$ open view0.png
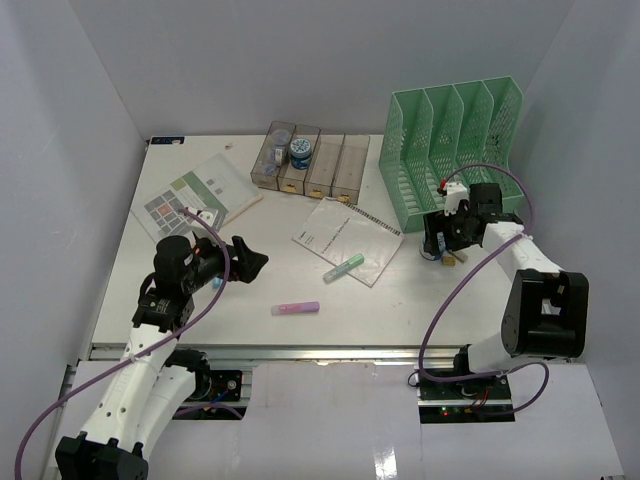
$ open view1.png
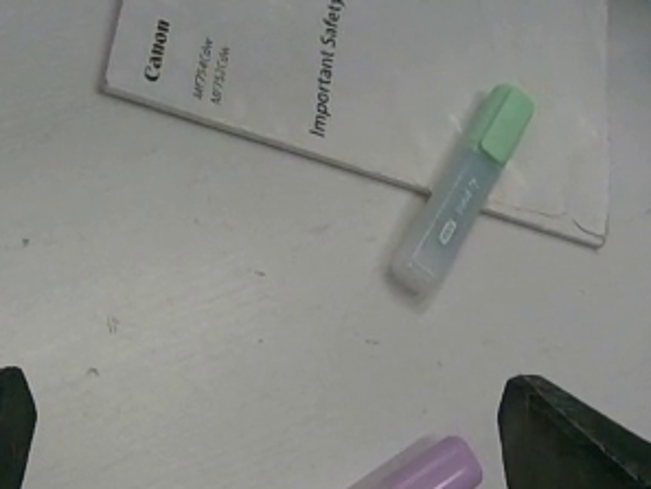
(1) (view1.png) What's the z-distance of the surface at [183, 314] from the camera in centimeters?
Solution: 33.7 cm
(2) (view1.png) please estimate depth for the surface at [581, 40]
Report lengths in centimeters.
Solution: 48.0 cm
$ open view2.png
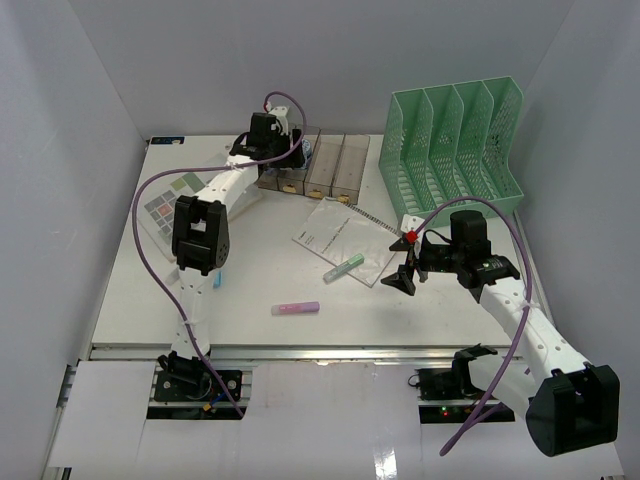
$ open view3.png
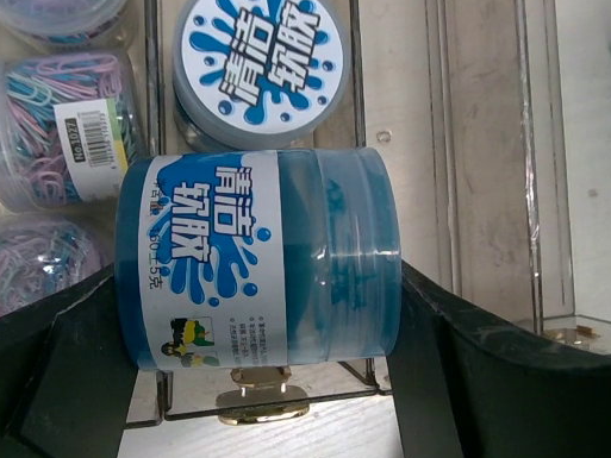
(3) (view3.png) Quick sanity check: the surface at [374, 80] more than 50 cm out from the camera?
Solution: no
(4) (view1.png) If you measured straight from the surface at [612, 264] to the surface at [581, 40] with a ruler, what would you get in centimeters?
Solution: 12.6 cm
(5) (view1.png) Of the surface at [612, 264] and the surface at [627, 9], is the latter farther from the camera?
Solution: yes
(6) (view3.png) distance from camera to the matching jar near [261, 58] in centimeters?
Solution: 16.3 cm
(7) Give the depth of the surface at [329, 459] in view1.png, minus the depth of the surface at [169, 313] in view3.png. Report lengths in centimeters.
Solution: 23.5 cm
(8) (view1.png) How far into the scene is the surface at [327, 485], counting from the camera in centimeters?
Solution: 33.8 cm
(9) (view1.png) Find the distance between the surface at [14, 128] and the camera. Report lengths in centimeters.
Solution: 33.5 cm
